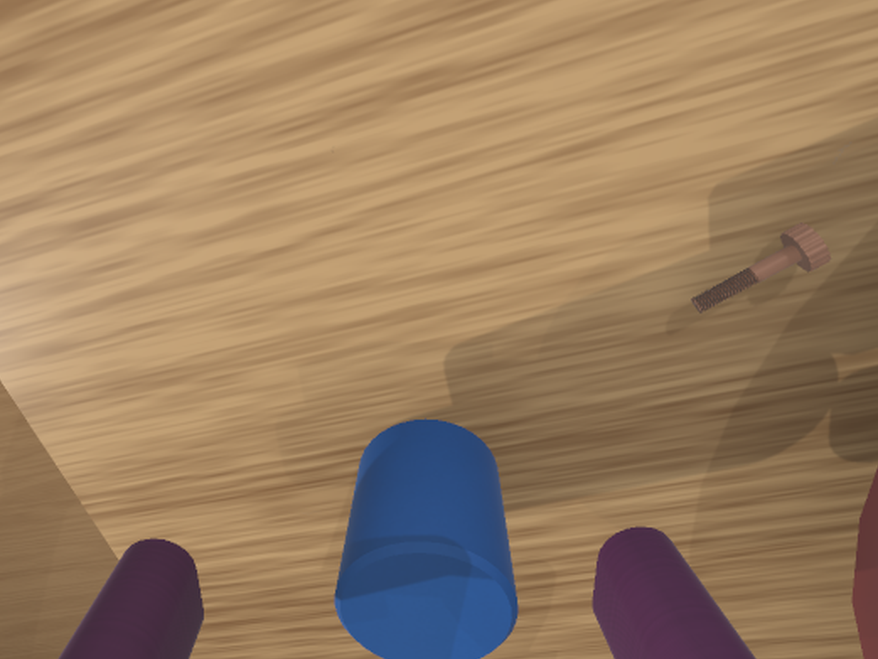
(1) Test item: indicate whether the bolt is located left or right of the gripper.
Solution: Right.
(2) Test item: indicate whether the point at (514,319) is located left or right of the gripper.
Solution: Right.
(3) whats the distance gripper tips -> the cylinder
Solution: 0.014 m.
